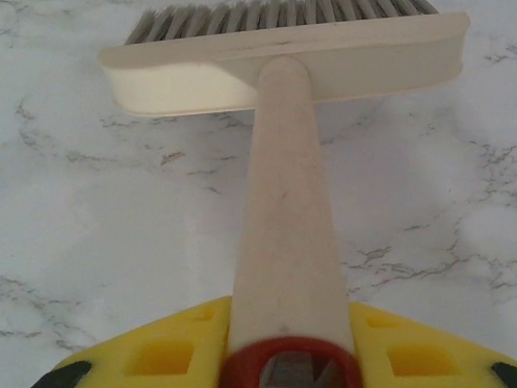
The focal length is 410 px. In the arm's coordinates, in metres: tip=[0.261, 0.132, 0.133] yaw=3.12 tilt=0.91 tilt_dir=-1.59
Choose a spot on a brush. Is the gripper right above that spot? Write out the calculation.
Brush: pixel (286, 67)
Where the gripper would land: (293, 321)
Gap right in the image ≈ -0.003 m
Gap up in the image ≈ 0.090 m
Image right, in the arm's axes = (cos(yaw), sin(yaw)) = (cos(3.12), sin(3.12)) = (-1.000, 0.022)
Image up, in the arm's axes = (-sin(yaw), cos(yaw)) = (-0.022, -1.000)
Move = gap right * image right + gap up * image up = -0.003 * (-1.000, 0.022) + 0.090 * (-0.022, -1.000) = (0.001, -0.090) m
Goal = tip + move = (0.261, 0.132) + (0.001, -0.090) = (0.262, 0.042) m
Distance to move = sqrt(0.001^2 + (-0.090)^2) = 0.090 m
Lined up (within 0.02 m)? 0.090 >= 0.02, so no
